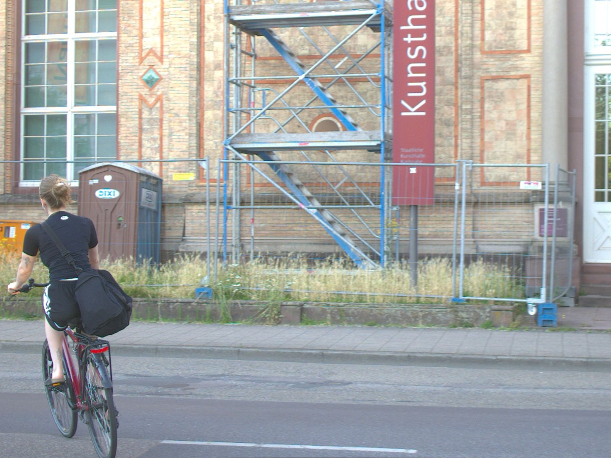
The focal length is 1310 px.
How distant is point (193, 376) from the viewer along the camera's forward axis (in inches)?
532

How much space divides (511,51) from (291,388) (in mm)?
10691

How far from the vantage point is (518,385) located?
43.2 feet

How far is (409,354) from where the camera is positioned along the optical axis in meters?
15.1

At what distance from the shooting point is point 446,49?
18526mm

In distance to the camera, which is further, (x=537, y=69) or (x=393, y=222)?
(x=537, y=69)

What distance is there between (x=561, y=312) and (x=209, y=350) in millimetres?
4830

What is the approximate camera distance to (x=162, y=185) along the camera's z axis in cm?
2317

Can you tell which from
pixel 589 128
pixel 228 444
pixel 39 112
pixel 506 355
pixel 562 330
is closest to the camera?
pixel 228 444

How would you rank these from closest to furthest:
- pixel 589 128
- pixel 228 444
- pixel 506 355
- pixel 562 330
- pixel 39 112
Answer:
pixel 228 444, pixel 506 355, pixel 562 330, pixel 589 128, pixel 39 112

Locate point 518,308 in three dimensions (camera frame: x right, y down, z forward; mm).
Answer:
(2833, 1048, 17409)

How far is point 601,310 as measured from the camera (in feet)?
66.0

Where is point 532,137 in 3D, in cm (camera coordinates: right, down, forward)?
(376, -150, 2160)

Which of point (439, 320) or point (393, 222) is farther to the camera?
point (393, 222)

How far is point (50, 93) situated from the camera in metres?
29.6

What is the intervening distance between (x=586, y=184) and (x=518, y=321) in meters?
4.01

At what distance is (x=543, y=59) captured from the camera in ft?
70.7

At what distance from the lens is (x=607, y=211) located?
70.9 ft

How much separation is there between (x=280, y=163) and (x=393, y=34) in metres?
2.95

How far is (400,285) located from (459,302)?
1415mm

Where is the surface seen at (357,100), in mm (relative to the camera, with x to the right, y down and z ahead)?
(887, -2187, 22357)

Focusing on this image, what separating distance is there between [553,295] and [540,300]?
3474 millimetres

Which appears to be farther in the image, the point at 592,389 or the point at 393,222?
the point at 393,222
